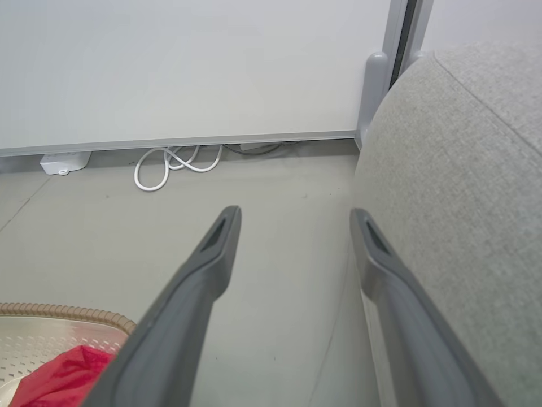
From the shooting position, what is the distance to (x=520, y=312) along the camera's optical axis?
0.095m

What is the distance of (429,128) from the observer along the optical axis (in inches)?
6.94

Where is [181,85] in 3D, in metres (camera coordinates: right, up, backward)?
(-0.172, 0.227, -0.545)

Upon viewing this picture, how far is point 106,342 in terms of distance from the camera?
11.64 inches

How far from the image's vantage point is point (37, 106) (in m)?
0.578

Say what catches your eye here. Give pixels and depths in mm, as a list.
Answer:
- seat [530, 198]: 104 mm

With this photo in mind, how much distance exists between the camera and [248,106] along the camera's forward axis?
0.574m

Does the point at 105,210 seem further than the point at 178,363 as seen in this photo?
Yes

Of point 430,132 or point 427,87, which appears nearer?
point 430,132

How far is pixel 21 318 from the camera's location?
28.3 centimetres

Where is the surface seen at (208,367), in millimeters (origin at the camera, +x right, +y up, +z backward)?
(-83, -218, -375)

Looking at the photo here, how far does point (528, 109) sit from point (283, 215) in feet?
1.469

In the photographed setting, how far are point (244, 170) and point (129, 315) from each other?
1.203ft

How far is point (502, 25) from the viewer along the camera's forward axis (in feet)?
1.455

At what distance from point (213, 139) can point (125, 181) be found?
228 mm

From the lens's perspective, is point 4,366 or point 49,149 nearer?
point 4,366

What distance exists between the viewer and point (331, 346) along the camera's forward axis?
14.87 inches

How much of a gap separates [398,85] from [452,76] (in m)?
0.073
